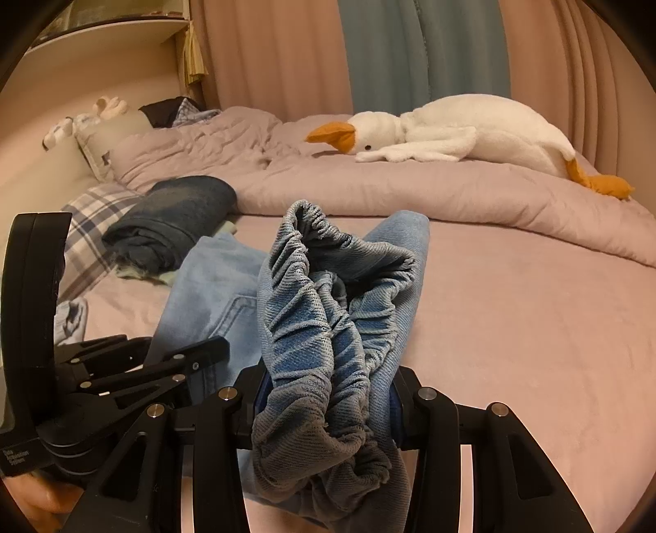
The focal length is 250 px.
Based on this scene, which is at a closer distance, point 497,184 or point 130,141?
point 497,184

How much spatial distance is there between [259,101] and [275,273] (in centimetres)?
136.9

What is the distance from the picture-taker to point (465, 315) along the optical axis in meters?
0.228

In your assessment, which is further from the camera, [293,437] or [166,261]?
[166,261]

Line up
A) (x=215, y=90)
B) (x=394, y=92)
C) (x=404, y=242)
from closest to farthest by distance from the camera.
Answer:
1. (x=404, y=242)
2. (x=394, y=92)
3. (x=215, y=90)

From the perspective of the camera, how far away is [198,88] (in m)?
1.020

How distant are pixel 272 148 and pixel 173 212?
1.818 feet

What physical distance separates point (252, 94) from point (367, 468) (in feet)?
4.827

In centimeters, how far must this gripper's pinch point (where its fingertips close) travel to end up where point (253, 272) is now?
9.2

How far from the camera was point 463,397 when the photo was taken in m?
0.163

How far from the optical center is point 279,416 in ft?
0.225

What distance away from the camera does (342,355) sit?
8.6cm

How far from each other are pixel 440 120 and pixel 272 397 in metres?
0.631

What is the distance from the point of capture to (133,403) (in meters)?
0.071

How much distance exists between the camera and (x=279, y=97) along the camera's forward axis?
100.8 centimetres

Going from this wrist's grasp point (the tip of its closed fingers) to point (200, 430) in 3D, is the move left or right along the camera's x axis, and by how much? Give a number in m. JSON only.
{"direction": "left", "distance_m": 0.037}

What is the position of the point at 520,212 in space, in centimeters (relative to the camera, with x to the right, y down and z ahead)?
(30.9, -11.1, 30.5)

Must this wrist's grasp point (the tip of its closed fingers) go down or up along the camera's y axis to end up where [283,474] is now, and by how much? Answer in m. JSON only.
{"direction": "down", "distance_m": 0.026}

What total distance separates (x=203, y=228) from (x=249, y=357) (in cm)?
28.4

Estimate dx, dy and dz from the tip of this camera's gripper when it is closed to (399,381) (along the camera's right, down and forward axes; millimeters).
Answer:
(26, 0, -43)

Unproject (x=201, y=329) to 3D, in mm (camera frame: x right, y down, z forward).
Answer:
(-89, 34, 162)

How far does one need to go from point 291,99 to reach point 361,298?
1285 mm

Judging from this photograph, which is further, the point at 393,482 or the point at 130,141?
the point at 130,141

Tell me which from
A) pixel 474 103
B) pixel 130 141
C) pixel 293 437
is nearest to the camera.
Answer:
pixel 293 437

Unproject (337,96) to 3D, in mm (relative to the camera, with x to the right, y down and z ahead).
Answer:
(49, -868, 954)

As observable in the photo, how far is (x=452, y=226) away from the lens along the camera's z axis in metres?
0.358

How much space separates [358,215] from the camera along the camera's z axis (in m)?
0.413
